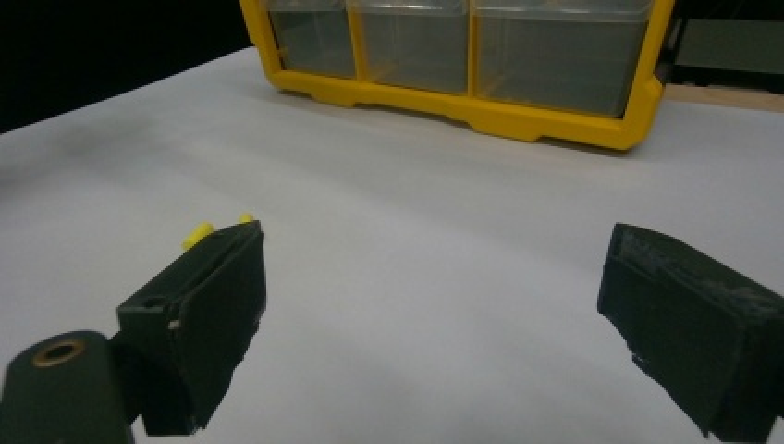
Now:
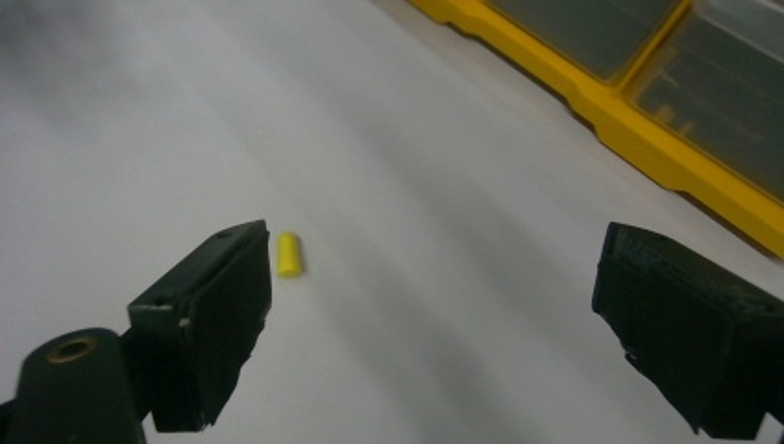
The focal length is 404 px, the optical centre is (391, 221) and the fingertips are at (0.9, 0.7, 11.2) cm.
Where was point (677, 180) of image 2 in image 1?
[535, 130]
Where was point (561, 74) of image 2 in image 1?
[434, 99]
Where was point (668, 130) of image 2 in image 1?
[517, 103]
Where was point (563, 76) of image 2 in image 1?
[435, 100]
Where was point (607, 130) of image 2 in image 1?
[478, 119]
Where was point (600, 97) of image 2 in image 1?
[462, 101]
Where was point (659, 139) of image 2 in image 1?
[511, 109]
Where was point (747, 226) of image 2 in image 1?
[591, 137]
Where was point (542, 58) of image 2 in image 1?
[418, 95]
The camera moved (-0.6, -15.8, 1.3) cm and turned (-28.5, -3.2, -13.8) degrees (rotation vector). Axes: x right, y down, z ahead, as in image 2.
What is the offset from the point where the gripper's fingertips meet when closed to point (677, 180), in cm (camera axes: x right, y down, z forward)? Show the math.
Same point in image 1: (535, 130)
Lens distortion: small
With the camera's turn undone = (535, 130) rotated by (28.5, 3.2, 13.8) degrees = (656, -78)
Disparity in y = -78 - 180 = -258 px
Pixels from centre = -78 - 221 = -299 px
Depth = (focal length * move down - pixels from centre * move ahead) / disparity = (404 * (-15.8) - (-299) * 1.3) / (-258) = (-6383.2 - (-388.7)) / (-258) = -5994.5 / (-258) = 23.2 cm
Right of the camera ≈ 16.6 cm
Down from the camera ≈ -2.4 cm
From the fingertips = (right, down, depth) - fingertips = (16.6, -2.4, 23.2) - (0.9, 0.7, 11.2) = (15.7, -3.1, 12.0) cm
Would closing now pinch that exact spot? no
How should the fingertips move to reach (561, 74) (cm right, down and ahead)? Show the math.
Same point in image 1: (434, 99)
Lens distortion: small
With the camera's turn undone = (434, 99) rotated by (28.5, 3.2, 13.8) degrees = (545, -163)
Disparity in y = -163 - 74 = -237 px
Pixels from centre = -163 - 221 = -384 px
Depth = (focal length * move down - pixels from centre * move ahead) / disparity = (404 * (-15.8) - (-384) * 1.3) / (-237) = (-6383.2 - (-499.2)) / (-237) = -5884 / (-237) = 24.8 cm
Right of the camera = (x - centre x) * depth / focal length = (561 - 391) * 24.8 / 404 = 10.4 cm
Down from the camera = (y - centre y) * depth / focal length = (74 - 221) * 24.8 / 404 = -9.0 cm
From the fingertips = (right, down, depth) - fingertips = (10.4, -9.0, 24.8) - (0.9, 0.7, 11.2) = (9.5, -9.7, 13.6) cm
Would closing now pinch that exact spot? no
